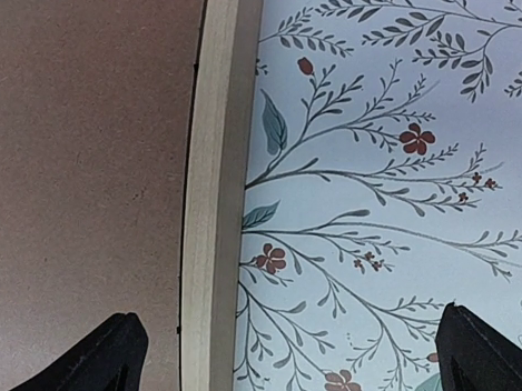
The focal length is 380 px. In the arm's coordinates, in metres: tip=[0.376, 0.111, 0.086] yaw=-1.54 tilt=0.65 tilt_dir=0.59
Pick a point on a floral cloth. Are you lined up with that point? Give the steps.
Floral cloth: pixel (443, 158)
Going straight down, the gripper lands at: (353, 270)
Gap right in the picture: about 0.042 m
Gap up in the picture: about 0.051 m
Picture right, in the arm's axes = (cos(yaw), sin(yaw)) = (cos(-1.54), sin(-1.54)) = (0.031, -1.000)
Picture up, in the arm's axes = (-sin(yaw), cos(yaw)) = (1.000, 0.031)
Move = gap right * picture right + gap up * picture up = 0.042 * (0.031, -1.000) + 0.051 * (1.000, 0.031) = (0.052, -0.040) m
Target = tip + move = (0.376, 0.111) + (0.052, -0.040) = (0.428, 0.071) m
Length of the move = sqrt(0.052^2 + (-0.040)^2) = 0.066 m
Lined up (within 0.02 m)? 0.066 >= 0.02, so no
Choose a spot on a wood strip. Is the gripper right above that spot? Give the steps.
Wood strip: pixel (233, 17)
Going straight down, the gripper lands at: (353, 270)
Gap right in the picture: about -0.047 m
Gap up in the picture: about 0.121 m
Picture right, in the arm's axes = (cos(yaw), sin(yaw)) = (cos(-1.54), sin(-1.54)) = (0.031, -1.000)
Picture up, in the arm's axes = (-sin(yaw), cos(yaw)) = (1.000, 0.031)
Move = gap right * picture right + gap up * picture up = -0.047 * (0.031, -1.000) + 0.121 * (1.000, 0.031) = (0.120, 0.051) m
Target = tip + move = (0.376, 0.111) + (0.120, 0.051) = (0.496, 0.162) m
Length of the move = sqrt(0.120^2 + 0.051^2) = 0.130 m
Lined up (within 0.02 m)? 0.130 >= 0.02, so no
